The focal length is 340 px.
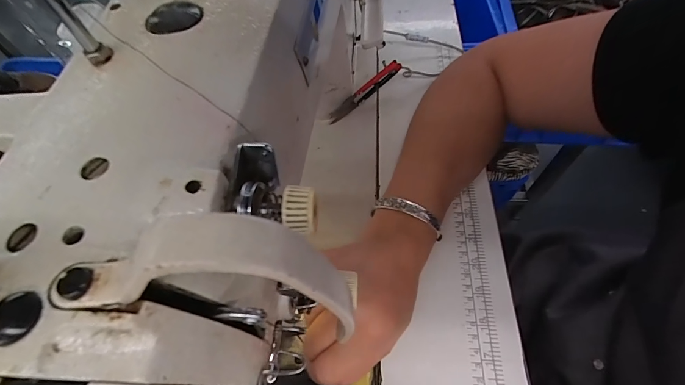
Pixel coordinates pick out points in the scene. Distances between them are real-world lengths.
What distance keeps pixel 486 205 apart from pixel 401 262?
0.457 feet

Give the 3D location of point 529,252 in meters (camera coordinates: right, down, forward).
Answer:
(0.261, 0.084, 0.472)

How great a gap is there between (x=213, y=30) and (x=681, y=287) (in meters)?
0.316

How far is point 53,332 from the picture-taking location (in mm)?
73

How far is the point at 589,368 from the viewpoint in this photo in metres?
0.347

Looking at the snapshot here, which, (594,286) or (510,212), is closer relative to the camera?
(594,286)

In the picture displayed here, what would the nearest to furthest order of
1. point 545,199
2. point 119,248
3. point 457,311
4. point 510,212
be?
1. point 119,248
2. point 457,311
3. point 545,199
4. point 510,212

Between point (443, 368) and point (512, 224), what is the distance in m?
0.946

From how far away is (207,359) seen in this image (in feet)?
0.304

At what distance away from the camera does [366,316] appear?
0.659 feet

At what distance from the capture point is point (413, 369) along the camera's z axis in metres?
0.263

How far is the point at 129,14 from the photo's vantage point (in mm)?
136

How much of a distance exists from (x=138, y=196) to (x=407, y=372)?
24.4 centimetres

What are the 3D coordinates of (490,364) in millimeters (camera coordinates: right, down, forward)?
(114, 133, 261)

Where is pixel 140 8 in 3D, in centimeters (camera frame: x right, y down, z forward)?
(-8.1, -7.4, 13.7)

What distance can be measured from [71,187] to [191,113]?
38 millimetres

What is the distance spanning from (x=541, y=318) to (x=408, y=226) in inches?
10.32

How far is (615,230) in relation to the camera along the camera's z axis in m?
0.467

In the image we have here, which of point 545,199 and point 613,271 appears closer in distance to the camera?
point 613,271

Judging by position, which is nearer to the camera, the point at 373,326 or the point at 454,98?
the point at 373,326

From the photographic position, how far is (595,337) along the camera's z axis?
355mm

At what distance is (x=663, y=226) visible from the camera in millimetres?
270

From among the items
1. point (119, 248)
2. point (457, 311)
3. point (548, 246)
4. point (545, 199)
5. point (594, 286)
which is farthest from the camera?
point (545, 199)
